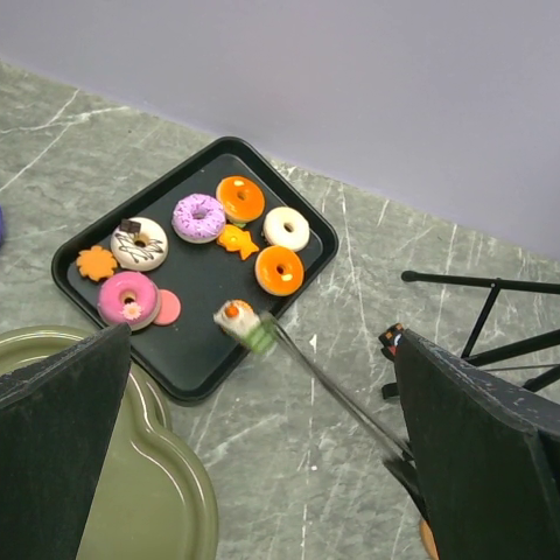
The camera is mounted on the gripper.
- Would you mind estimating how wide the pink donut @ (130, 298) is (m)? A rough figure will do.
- It's about 0.07 meters across.
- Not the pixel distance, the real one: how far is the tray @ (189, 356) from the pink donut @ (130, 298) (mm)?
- I get 100 millimeters.
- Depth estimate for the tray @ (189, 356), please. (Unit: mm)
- It's about 554 millimeters away.
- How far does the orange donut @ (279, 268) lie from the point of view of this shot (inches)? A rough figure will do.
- 25 inches from the camera.
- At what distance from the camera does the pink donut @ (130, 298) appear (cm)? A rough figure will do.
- It's 52 centimeters away.
